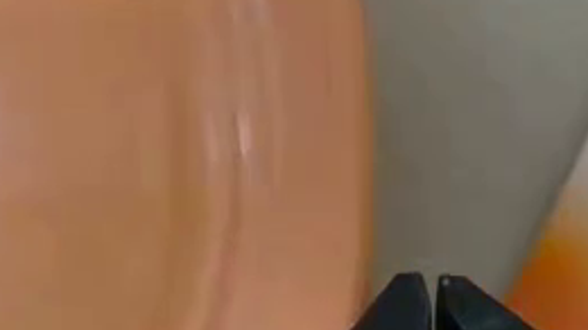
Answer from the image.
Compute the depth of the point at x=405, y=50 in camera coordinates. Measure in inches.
5.1in.
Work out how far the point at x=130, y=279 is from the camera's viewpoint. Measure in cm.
14.1cm.
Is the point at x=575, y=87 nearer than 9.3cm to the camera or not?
No.
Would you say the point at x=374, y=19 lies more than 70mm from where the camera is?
Yes.
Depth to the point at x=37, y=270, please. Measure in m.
0.144m.
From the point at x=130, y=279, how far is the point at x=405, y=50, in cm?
6.7cm.
